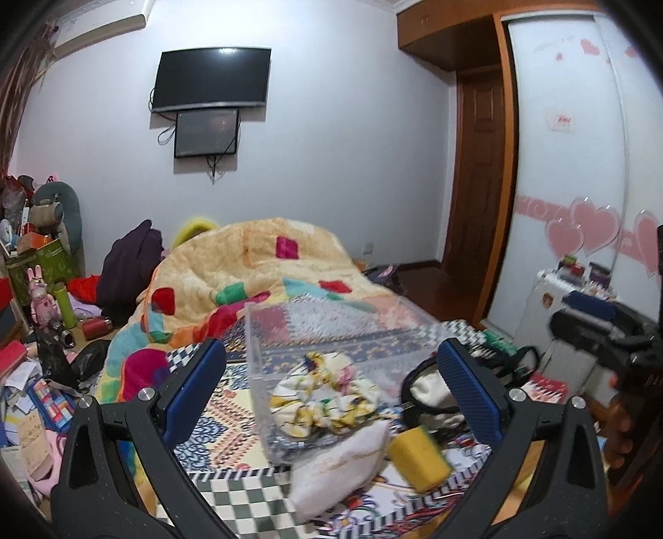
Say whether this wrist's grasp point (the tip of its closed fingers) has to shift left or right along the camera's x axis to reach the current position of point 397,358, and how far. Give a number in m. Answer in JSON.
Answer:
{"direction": "right", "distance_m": 0.068}

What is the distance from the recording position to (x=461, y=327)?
47.2cm

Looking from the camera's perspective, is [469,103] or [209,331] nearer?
[209,331]

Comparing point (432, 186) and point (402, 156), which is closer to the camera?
point (402, 156)

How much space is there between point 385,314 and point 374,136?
170.6 cm

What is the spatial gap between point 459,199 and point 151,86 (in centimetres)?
261.9

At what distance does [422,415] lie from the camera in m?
0.211

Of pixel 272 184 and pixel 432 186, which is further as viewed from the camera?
pixel 432 186

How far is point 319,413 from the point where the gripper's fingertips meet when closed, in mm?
85

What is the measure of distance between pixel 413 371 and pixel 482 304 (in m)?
1.351

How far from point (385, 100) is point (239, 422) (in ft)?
6.987

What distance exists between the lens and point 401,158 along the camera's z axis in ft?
6.274

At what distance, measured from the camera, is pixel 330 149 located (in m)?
1.662

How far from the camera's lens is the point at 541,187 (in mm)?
909

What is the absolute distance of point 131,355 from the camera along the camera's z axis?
408 millimetres

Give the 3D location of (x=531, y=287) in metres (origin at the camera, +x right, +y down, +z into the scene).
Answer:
(1.043, 0.105, 1.037)

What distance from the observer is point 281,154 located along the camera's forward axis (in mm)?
1541

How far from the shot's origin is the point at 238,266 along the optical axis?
2.587ft

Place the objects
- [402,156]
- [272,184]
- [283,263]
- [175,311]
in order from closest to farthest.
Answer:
[175,311], [283,263], [272,184], [402,156]

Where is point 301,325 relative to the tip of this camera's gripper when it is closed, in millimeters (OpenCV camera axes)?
(-58, 72, 333)

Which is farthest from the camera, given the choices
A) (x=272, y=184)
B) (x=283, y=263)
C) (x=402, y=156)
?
(x=402, y=156)

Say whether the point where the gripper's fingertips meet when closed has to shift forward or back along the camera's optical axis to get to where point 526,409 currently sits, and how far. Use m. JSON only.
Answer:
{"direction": "back", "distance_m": 0.078}

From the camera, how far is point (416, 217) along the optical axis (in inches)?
86.29

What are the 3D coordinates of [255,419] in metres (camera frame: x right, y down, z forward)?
(-0.079, 0.156, 0.220)

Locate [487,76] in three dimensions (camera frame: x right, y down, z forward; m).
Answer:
(1.349, -1.668, 1.436)

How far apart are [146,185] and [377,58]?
193.3cm

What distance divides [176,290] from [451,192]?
2.333 meters
